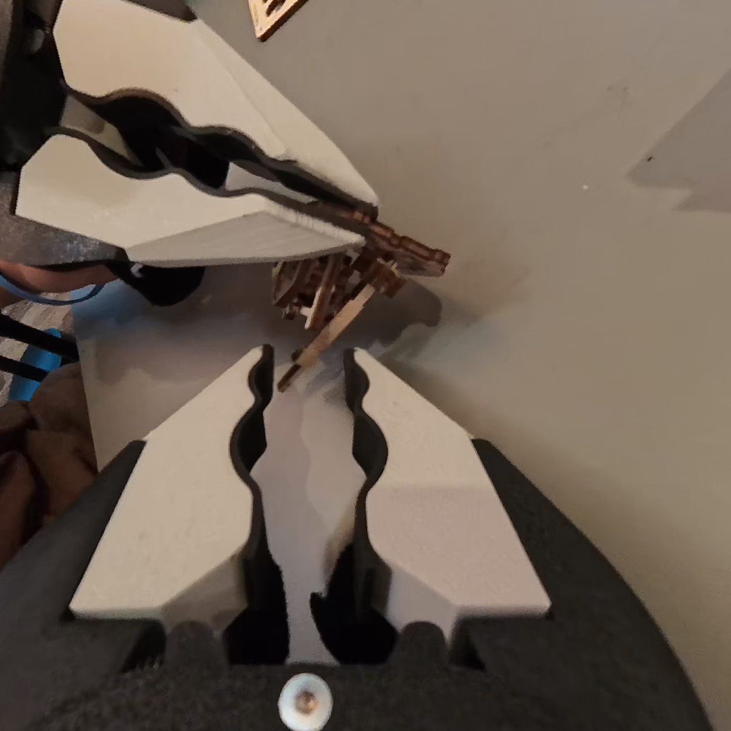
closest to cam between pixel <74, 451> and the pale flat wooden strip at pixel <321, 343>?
Of pixel <74, 451> and the pale flat wooden strip at pixel <321, 343>, the shallower in depth is the pale flat wooden strip at pixel <321, 343>.
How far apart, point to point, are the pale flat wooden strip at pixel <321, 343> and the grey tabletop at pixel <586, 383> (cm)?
The segment joining the pale flat wooden strip at pixel <321, 343> and the grey tabletop at pixel <586, 383> has a length of 7.8cm.
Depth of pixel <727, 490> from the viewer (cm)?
The distance from the camera to pixel <727, 490> is 10.8cm.
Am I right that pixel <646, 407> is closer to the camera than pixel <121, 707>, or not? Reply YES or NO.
NO
